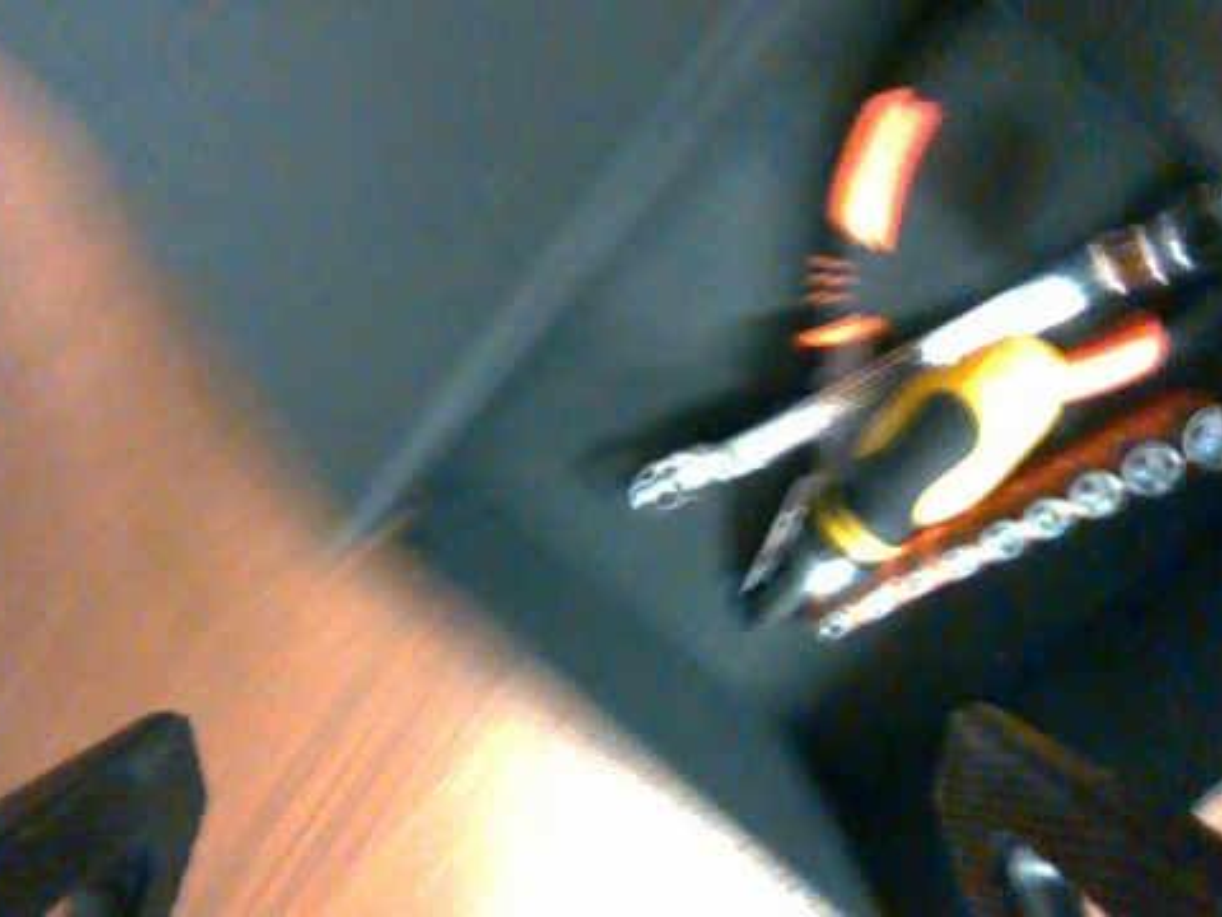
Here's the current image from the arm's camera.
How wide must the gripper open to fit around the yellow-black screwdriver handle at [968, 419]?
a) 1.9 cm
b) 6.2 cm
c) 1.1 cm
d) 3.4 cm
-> d
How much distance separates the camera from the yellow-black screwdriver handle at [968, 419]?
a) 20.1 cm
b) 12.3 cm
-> a
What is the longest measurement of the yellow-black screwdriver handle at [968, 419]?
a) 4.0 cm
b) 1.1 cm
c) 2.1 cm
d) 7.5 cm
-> d
